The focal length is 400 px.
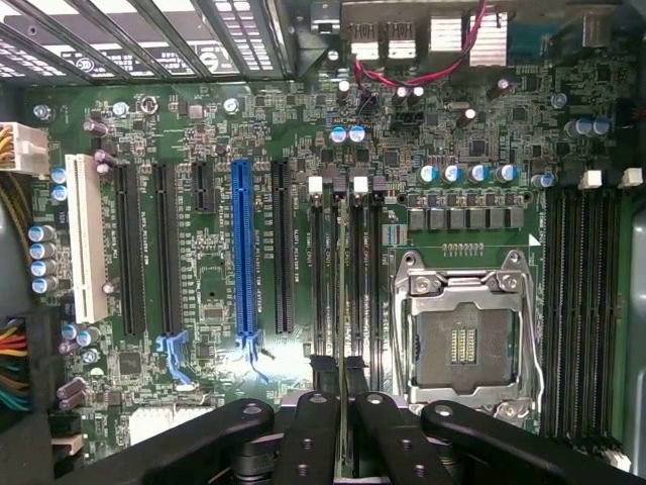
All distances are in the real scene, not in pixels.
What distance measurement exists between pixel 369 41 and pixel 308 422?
0.172m

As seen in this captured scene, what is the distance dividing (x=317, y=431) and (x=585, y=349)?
190mm

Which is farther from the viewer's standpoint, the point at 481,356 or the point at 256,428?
the point at 481,356

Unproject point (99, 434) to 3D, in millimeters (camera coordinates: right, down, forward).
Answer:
(-126, 106, 222)

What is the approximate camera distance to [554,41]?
0.662 ft

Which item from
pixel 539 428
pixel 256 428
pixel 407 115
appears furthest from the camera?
pixel 539 428

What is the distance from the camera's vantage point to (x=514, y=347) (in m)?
0.215

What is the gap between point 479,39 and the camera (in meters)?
0.177

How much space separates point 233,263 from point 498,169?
0.148m

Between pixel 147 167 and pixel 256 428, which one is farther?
pixel 147 167

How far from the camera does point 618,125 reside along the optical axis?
208 millimetres

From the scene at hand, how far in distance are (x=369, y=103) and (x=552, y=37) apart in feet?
0.321

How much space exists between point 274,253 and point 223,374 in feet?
0.241

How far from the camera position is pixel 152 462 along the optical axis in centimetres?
7.6

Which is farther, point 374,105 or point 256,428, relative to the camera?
point 374,105

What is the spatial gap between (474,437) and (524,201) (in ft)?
0.514

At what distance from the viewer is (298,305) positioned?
0.708ft

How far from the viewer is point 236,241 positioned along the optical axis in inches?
8.11

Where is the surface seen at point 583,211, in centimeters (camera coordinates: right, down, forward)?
(13.9, -1.9, 20.9)

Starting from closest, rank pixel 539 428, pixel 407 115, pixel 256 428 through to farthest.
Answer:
1. pixel 256 428
2. pixel 407 115
3. pixel 539 428

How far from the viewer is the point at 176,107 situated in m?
0.209

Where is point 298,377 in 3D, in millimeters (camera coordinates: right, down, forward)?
(-13, 72, 218)

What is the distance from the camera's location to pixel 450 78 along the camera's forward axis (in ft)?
0.674
